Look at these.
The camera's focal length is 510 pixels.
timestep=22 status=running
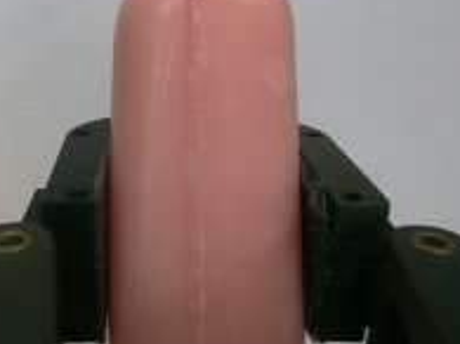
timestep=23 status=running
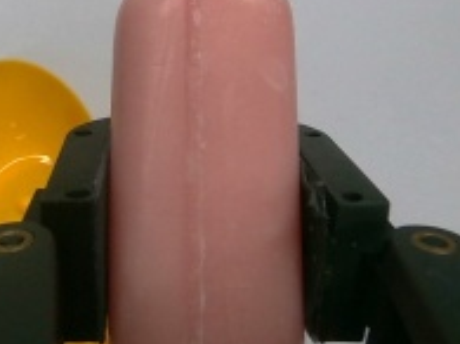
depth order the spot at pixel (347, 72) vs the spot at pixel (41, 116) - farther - The spot at pixel (347, 72).
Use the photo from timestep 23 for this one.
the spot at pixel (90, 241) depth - 78 mm.
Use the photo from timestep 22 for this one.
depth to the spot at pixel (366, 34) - 277 mm.
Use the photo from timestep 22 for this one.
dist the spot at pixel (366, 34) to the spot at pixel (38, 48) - 168 mm.
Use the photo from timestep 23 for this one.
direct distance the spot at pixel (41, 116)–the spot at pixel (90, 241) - 125 mm.
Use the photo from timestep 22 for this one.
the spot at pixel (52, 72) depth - 238 mm.
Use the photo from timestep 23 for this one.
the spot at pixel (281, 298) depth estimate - 82 mm.
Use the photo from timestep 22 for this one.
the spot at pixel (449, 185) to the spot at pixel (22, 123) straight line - 202 mm.
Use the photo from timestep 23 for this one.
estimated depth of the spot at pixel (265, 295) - 80 mm.
